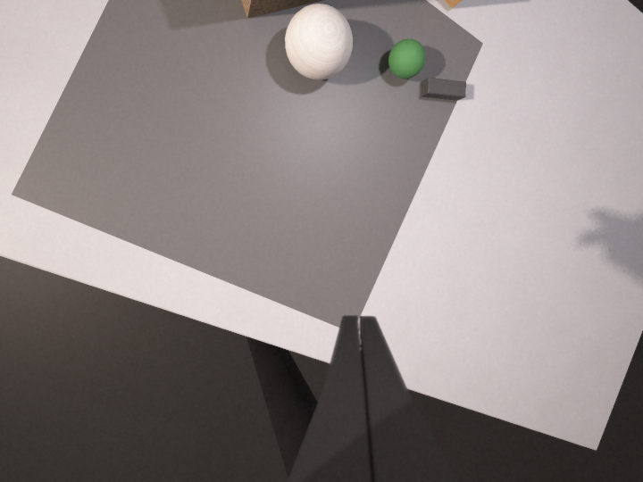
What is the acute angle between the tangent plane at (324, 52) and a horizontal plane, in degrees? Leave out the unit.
35
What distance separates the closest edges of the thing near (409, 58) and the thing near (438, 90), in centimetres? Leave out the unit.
1.4
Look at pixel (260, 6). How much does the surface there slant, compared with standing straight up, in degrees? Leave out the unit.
0
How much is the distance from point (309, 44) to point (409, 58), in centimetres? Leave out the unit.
11.6
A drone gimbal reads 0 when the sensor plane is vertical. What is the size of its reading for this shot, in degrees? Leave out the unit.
73
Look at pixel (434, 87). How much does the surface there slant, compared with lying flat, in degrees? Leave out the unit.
1
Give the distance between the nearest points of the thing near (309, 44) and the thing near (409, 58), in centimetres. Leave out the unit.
5.2
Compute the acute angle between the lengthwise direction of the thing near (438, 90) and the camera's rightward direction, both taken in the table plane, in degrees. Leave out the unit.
1
